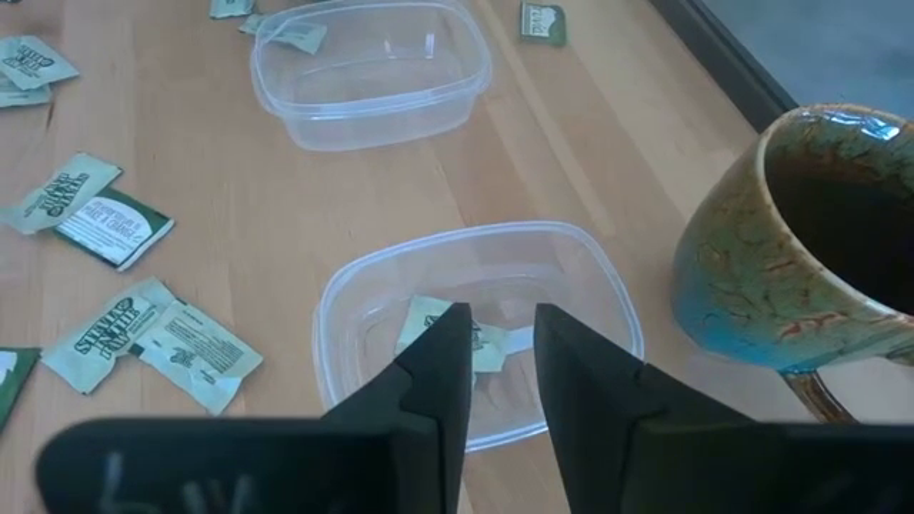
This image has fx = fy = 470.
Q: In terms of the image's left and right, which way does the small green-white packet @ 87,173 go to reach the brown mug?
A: right
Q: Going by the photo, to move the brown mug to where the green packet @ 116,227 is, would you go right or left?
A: left
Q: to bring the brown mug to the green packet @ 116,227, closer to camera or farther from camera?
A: farther
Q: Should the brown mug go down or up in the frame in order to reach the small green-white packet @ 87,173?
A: up
